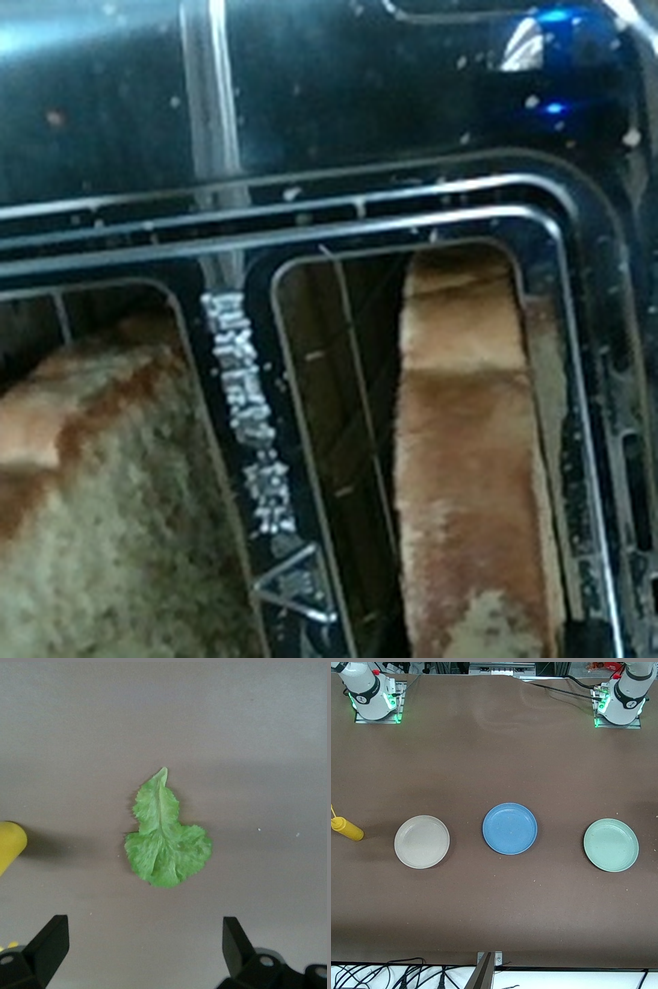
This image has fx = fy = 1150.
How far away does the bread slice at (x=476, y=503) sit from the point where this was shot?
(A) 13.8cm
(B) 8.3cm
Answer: A
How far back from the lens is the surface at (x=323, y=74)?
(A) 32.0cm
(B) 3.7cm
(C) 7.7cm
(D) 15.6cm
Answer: D
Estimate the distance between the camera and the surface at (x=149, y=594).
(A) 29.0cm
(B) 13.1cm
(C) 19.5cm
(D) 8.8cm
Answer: C
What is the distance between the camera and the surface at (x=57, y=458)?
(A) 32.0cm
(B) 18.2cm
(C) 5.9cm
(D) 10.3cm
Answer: B
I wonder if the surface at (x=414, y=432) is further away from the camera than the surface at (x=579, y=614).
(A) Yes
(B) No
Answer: B
